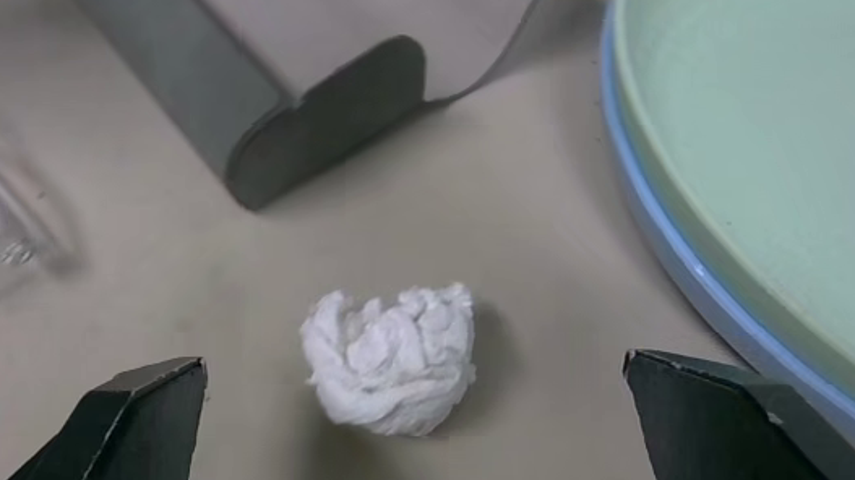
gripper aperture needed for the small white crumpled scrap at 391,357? ~3.1 cm
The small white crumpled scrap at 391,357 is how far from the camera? ~12.1 cm
